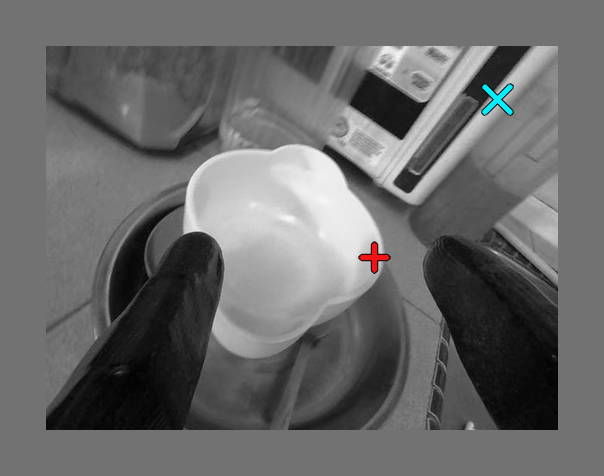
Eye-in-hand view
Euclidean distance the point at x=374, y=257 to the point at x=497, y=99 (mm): 148
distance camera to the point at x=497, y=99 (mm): 216
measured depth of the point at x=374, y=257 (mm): 170
